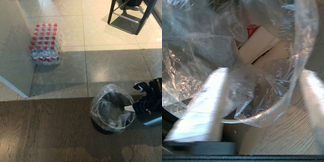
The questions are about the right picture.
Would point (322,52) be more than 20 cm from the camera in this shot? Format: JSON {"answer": true}
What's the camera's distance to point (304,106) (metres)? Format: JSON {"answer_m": 0.468}
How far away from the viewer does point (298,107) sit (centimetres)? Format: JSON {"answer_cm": 47.4}
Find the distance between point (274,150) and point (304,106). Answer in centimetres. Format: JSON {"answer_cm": 22.1}
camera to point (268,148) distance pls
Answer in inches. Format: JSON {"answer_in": 22.1}
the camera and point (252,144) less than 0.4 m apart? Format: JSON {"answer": false}
